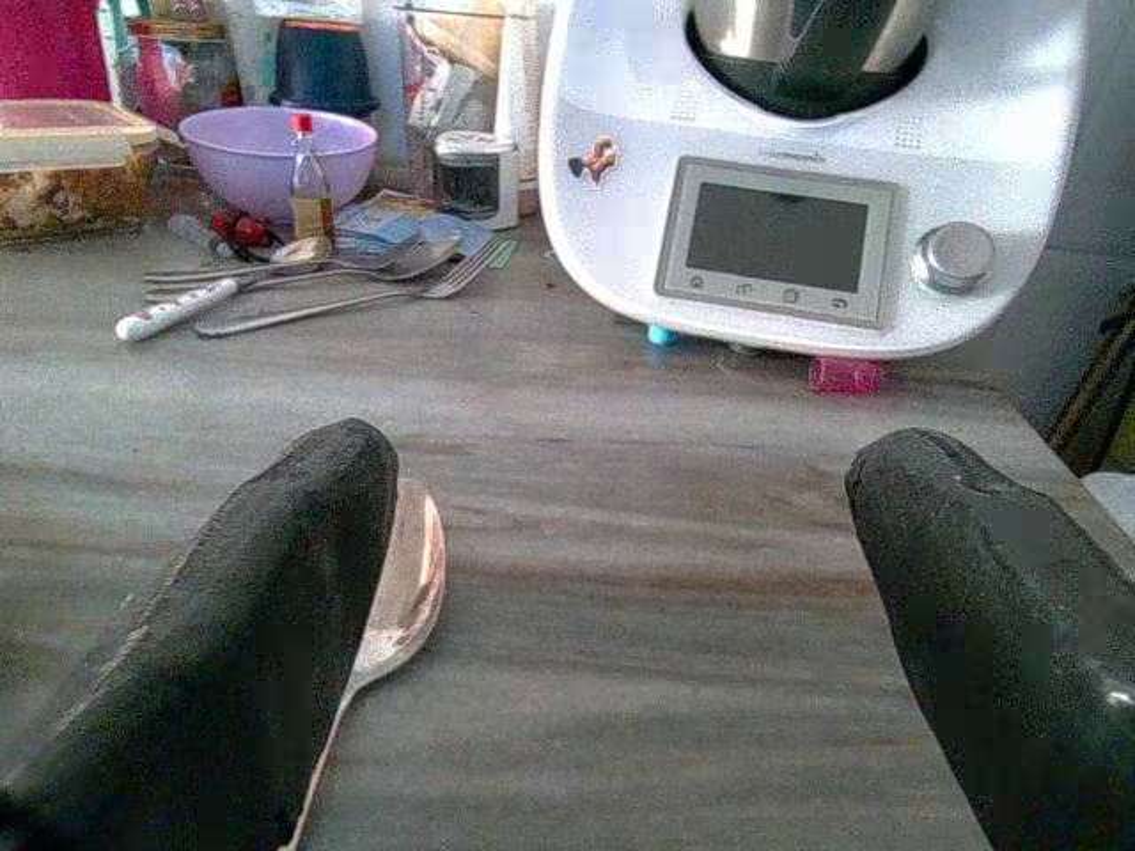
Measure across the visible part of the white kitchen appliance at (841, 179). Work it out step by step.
Actual size ≈ 27.2 cm
Opposite edges: (540, 179), (1063, 179)
Apparent size = 1063 - 540 = 523 px
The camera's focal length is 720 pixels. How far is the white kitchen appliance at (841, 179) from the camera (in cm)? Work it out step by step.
Depth = focal length × actual size / apparent size = 720 × 27.2 / 523 = 37.4 cm
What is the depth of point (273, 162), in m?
0.48
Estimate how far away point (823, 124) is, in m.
0.39
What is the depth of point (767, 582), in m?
0.24
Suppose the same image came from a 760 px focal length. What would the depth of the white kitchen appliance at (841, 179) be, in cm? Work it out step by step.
Depth = focal length × actual size / apparent size = 760 × 27.2 / 523 = 39.5 cm
